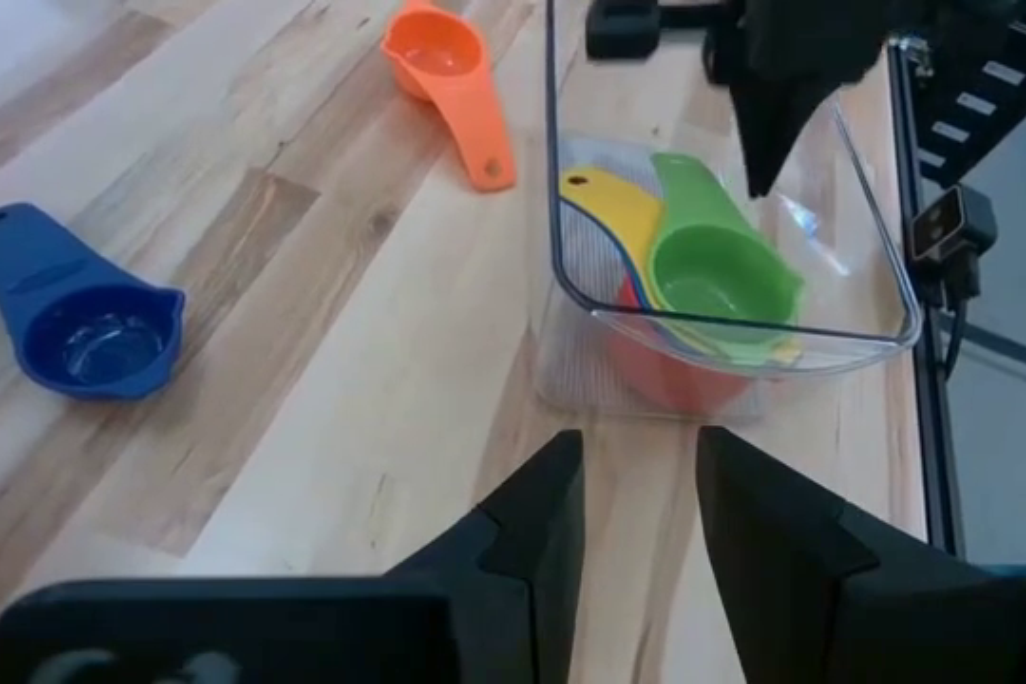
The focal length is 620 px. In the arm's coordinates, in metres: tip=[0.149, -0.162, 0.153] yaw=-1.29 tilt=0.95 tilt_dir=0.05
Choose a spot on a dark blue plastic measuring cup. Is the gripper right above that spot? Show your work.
Dark blue plastic measuring cup: pixel (94, 322)
Going straight down, the gripper lands at: (487, 612)
Gap right in the image ≈ -0.175 m
Gap up in the image ≈ 0.105 m
Image right, in the arm's axes = (cos(yaw), sin(yaw)) = (cos(-1.29), sin(-1.29)) = (0.277, -0.961)
Image up, in the arm's axes = (-sin(yaw), cos(yaw)) = (0.961, 0.277)
Move = gap right × image right + gap up × image up = -0.175 × (0.277, -0.961) + 0.105 × (0.961, 0.277) = (0.052, 0.197) m
New position = tip + move = (0.149, -0.162) + (0.052, 0.197) = (0.201, 0.035) m
Length of the move = √(0.052² + 0.197²) = 0.204 m
Lined up (within 0.02 m)? 0.204 ≥ 0.02, so no
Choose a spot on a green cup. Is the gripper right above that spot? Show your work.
Green cup: pixel (719, 274)
Going straight down, the gripper lands at: (487, 612)
Gap right in the image ≈ 0.095 m
Gap up in the image ≈ 0.152 m
Image right, in the arm's axes = (cos(yaw), sin(yaw)) = (cos(-1.29), sin(-1.29)) = (0.277, -0.961)
Image up, in the arm's axes = (-sin(yaw), cos(yaw)) = (0.961, 0.277)
Move = gap right × image right + gap up × image up = 0.095 × (0.277, -0.961) + 0.152 × (0.961, 0.277) = (0.172, -0.049) m
New position = tip + move = (0.149, -0.162) + (0.172, -0.049) = (0.321, -0.211) m
Length of the move = √(0.172² + (-0.049)²) = 0.179 m
Lined up (within 0.02 m)? 0.179 ≥ 0.02, so no
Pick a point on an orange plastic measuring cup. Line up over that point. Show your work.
Orange plastic measuring cup: pixel (436, 50)
Going straight down, the gripper lands at: (487, 612)
Gap right in the image ≈ -0.062 m
Gap up in the image ≈ 0.332 m
Image right, in the arm's axes = (cos(yaw), sin(yaw)) = (cos(-1.29), sin(-1.29)) = (0.277, -0.961)
Image up, in the arm's axes = (-sin(yaw), cos(yaw)) = (0.961, 0.277)
Move = gap right × image right + gap up × image up = -0.062 × (0.277, -0.961) + 0.332 × (0.961, 0.277) = (0.302, 0.152) m
New position = tip + move = (0.149, -0.162) + (0.302, 0.152) = (0.451, -0.010) m
Length of the move = √(0.302² + 0.152²) = 0.338 m
Lined up to begin with (within 0.02 m)? 0.338 ≥ 0.02, so no
